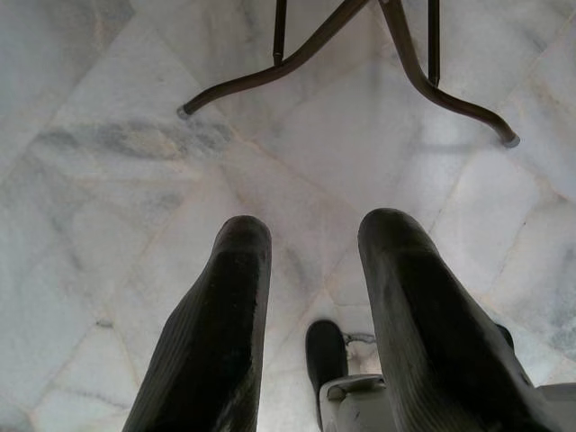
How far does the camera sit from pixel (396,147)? 692 millimeters
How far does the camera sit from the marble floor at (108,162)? 699 millimeters
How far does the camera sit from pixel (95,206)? 687 millimeters
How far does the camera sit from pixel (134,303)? 661 millimeters
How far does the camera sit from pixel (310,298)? 656 millimeters
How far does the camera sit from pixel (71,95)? 724 millimeters
